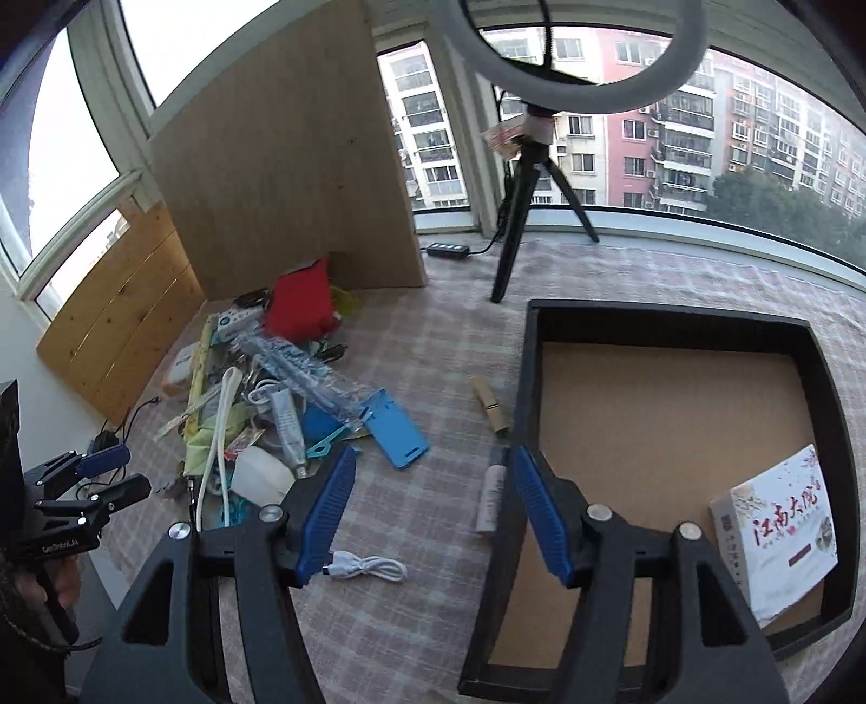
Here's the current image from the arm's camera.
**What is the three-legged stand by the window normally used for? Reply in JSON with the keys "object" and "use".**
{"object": "tripod", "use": "holding a light or camera steady"}

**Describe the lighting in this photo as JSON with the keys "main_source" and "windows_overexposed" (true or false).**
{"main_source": "daylight through the windows", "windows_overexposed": true}

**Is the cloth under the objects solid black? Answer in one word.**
No

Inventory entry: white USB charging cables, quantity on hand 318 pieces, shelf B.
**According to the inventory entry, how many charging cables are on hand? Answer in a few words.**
318 pieces

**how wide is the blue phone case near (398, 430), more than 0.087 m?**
No.

